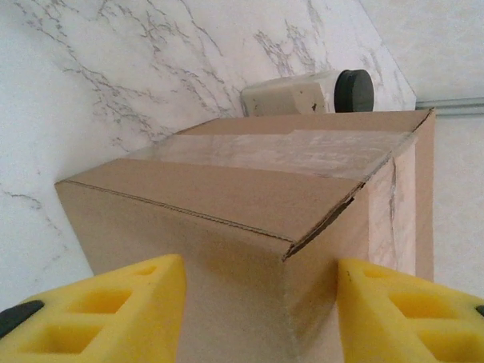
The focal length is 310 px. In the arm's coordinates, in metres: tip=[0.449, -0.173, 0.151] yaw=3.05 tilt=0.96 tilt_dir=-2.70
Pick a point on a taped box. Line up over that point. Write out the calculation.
Taped box: pixel (262, 200)
Spot straight below the gripper: (258, 272)
Offset right in the image ≈ 0.003 m
Offset up in the image ≈ 0.021 m
Image right, in the arm's axes = (cos(yaw), sin(yaw)) = (cos(3.05), sin(3.05)) = (-0.996, 0.091)
Image up, in the arm's axes = (-sin(yaw), cos(yaw)) = (-0.091, -0.996)
Move = offset right * image right + offset up * image up = 0.003 * (-0.996, 0.091) + 0.021 * (-0.091, -0.996) = (-0.005, -0.021) m
Target = tip + move = (0.449, -0.173) + (-0.005, -0.021) = (0.444, -0.194) m
Distance to move = sqrt((-0.005)^2 + (-0.021)^2) = 0.022 m
Lined up before moving (within 0.02 m)? 0.022 >= 0.02, so no
